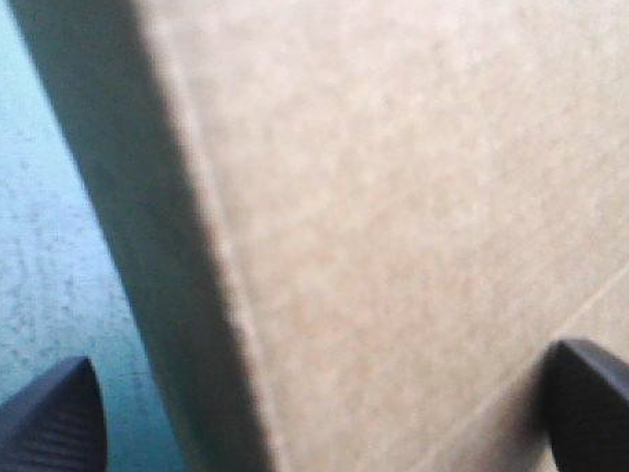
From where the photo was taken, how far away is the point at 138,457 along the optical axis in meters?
0.344

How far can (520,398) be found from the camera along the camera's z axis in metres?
0.117

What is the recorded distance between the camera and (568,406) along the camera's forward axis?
0.112 metres

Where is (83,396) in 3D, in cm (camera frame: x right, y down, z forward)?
(-3.7, 2.6, 11.0)

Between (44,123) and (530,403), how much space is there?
0.350m

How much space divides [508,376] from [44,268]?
30.6 centimetres

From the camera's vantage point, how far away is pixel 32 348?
1.135ft

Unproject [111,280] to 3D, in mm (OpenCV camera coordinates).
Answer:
(-111, 24, 374)

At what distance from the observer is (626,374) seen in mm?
101

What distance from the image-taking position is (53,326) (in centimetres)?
35.4

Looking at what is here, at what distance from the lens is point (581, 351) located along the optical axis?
110mm

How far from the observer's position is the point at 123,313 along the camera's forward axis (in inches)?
14.58

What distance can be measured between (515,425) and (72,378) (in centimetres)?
7.3

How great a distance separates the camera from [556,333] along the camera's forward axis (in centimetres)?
12.1

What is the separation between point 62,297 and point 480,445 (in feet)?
0.973

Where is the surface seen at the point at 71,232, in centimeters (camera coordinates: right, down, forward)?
(-13.3, -0.2, 37.6)
